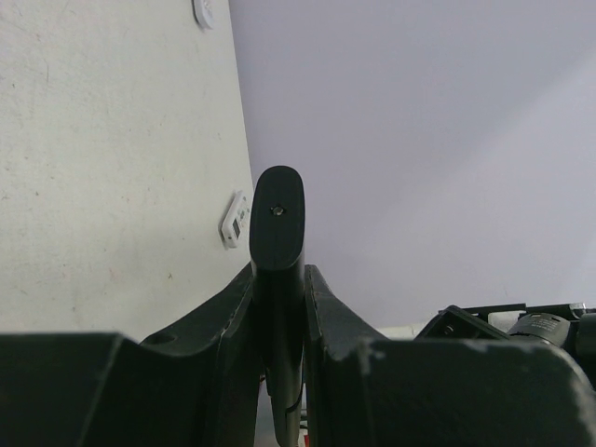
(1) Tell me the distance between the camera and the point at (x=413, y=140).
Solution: 80 cm
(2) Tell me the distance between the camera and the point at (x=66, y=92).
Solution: 29 cm
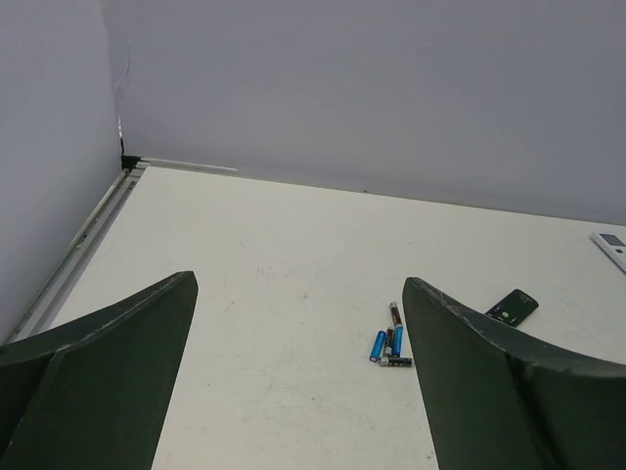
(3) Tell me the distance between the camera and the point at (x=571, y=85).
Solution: 66 cm
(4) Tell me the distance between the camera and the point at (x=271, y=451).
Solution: 36 cm
